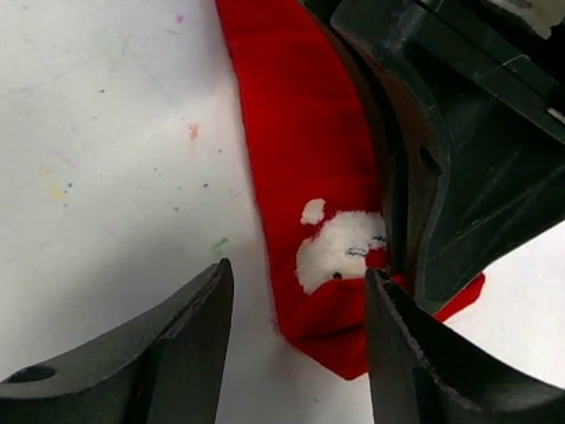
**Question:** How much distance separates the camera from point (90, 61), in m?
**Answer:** About 0.171 m

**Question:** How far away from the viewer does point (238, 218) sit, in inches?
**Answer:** About 7.1 in

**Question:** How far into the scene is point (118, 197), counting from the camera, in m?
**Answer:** About 0.165 m

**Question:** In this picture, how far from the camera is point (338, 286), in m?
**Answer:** About 0.178 m

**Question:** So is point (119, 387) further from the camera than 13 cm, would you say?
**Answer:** No

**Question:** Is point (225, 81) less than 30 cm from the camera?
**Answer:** Yes

